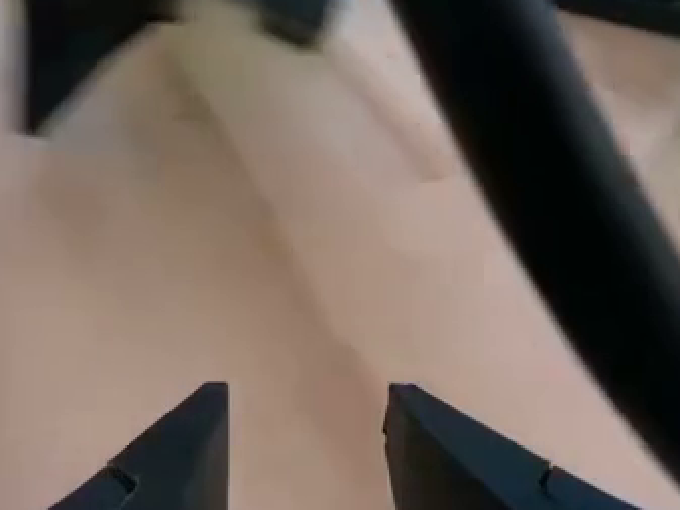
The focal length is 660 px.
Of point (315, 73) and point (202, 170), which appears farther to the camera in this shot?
point (315, 73)

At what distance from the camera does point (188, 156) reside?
0.906ft

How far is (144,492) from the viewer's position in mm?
64

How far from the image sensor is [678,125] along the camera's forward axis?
1.136ft

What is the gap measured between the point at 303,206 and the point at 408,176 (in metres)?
0.05

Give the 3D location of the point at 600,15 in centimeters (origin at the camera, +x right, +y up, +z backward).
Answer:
(15.3, 14.3, -42.5)

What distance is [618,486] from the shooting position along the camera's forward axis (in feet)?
0.64

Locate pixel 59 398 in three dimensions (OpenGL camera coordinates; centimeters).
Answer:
(-8.3, -4.2, -18.4)

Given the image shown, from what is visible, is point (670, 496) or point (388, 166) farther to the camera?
point (388, 166)

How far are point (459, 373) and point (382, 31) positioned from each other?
234 millimetres

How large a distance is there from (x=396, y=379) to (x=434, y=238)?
71 millimetres

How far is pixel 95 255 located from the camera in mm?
228

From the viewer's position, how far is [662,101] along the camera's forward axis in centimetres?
36.1

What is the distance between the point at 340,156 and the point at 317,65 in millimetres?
78

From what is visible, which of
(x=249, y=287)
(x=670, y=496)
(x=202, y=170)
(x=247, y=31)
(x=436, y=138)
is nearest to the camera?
(x=670, y=496)

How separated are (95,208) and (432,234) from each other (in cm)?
13.1

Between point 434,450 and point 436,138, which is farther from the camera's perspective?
point 436,138

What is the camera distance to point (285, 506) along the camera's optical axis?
0.17 meters

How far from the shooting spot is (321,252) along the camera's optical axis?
0.806 feet

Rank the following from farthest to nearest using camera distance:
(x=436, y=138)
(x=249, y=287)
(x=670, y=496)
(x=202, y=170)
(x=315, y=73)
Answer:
(x=315, y=73) → (x=436, y=138) → (x=202, y=170) → (x=249, y=287) → (x=670, y=496)

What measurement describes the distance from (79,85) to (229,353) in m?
0.12

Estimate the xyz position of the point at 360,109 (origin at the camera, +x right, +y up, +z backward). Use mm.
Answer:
(8, 68, -319)

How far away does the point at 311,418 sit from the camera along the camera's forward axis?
0.19 m
